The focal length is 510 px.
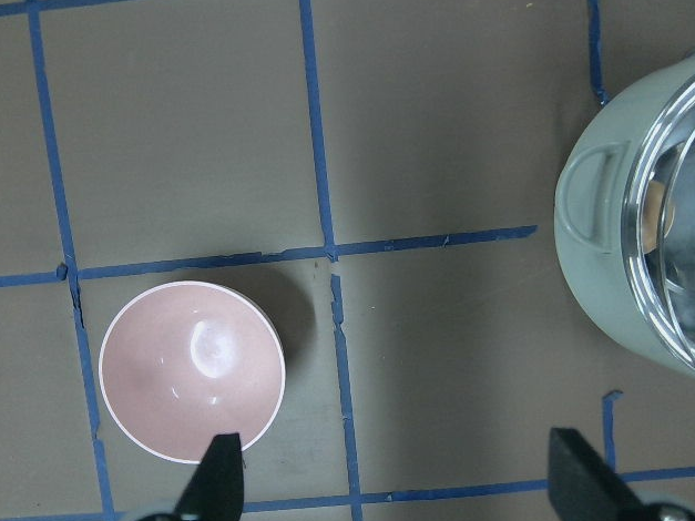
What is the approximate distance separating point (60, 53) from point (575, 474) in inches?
19.93

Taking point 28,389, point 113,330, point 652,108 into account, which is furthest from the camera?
point 28,389

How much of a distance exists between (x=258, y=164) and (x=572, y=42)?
0.289m

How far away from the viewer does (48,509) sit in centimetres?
50.2

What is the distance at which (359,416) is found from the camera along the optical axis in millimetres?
478

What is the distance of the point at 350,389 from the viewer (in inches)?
18.72

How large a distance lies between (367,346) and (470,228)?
0.464ft

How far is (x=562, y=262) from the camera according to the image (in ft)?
1.372

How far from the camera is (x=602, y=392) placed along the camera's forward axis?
46.5 centimetres

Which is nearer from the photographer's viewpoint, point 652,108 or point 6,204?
point 652,108

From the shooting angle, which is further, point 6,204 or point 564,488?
point 6,204

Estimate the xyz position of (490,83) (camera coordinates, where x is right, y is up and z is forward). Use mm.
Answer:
(123, 152, 439)

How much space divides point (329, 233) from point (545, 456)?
28.8cm

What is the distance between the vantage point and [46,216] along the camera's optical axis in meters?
0.468

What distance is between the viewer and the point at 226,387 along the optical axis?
1.539ft

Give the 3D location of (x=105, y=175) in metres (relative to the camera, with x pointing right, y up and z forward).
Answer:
(-0.217, 0.076, 0.462)

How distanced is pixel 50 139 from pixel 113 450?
0.295 m

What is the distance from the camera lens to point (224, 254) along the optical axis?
46.6cm

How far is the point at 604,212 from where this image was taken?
1.091 ft

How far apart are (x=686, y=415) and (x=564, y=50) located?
346 millimetres

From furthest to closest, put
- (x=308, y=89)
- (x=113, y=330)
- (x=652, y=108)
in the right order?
1. (x=308, y=89)
2. (x=113, y=330)
3. (x=652, y=108)

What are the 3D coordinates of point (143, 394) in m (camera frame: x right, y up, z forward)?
(-0.177, -0.116, 0.449)
